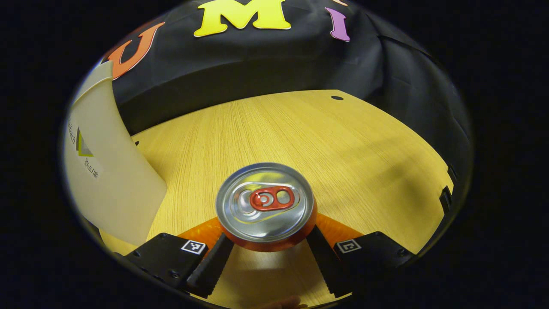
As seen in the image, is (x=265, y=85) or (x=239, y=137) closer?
(x=239, y=137)

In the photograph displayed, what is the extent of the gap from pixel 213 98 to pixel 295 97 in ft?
1.039

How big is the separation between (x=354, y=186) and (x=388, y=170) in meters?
0.102

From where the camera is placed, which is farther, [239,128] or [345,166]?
[239,128]

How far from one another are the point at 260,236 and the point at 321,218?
2.91 inches

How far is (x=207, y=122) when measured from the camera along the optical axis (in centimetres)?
37.0

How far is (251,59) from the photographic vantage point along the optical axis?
377 millimetres

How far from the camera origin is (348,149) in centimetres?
24.1

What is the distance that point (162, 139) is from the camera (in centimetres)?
32.9

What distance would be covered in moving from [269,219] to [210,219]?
0.245ft

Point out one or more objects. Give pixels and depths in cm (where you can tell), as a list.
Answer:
- white garbage bin [107,171]
- orange pop can [266,206]: 8.0 cm

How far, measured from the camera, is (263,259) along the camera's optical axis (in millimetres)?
115

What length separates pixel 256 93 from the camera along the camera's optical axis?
497 millimetres

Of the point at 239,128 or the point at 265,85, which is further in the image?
the point at 265,85

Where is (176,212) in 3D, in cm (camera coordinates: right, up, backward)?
(-15.1, -9.8, -15.9)

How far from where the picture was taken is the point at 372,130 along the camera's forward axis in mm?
303

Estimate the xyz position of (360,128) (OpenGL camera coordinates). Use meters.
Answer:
(0.234, 0.088, -0.311)

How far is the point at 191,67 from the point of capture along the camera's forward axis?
31.2 cm
